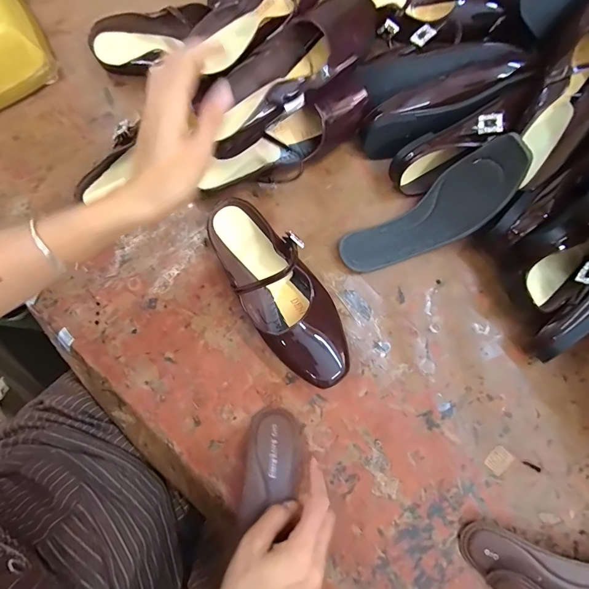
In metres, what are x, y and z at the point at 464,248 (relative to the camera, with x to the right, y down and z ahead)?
(0.208, -0.056, 0.436)

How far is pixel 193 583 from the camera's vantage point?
0.403 meters

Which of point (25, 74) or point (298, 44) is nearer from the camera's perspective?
point (298, 44)

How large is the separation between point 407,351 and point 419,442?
0.321 feet

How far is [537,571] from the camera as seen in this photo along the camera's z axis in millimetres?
339

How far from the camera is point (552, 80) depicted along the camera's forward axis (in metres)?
0.355

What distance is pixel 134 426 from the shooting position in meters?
0.405

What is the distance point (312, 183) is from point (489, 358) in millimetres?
297

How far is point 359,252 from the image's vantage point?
0.428 m

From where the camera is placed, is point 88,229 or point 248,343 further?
point 248,343

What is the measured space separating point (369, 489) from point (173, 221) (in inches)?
15.20

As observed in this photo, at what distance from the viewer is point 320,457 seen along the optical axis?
388 mm

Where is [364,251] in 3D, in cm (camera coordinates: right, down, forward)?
(8.4, -5.2, 42.9)

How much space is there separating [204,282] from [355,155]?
25.2 centimetres

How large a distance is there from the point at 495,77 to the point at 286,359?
395mm

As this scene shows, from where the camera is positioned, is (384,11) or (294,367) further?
(384,11)

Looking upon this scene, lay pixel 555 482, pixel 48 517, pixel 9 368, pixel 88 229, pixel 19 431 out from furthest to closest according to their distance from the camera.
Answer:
1. pixel 9 368
2. pixel 19 431
3. pixel 555 482
4. pixel 48 517
5. pixel 88 229

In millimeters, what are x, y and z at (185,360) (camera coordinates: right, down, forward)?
(-124, 75, 406)

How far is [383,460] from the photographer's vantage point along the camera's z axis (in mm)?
386

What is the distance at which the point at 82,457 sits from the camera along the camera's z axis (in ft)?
1.317

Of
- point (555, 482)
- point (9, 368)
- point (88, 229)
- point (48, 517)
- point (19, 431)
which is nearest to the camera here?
point (88, 229)

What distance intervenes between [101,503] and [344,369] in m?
0.275

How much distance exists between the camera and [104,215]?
28.7cm
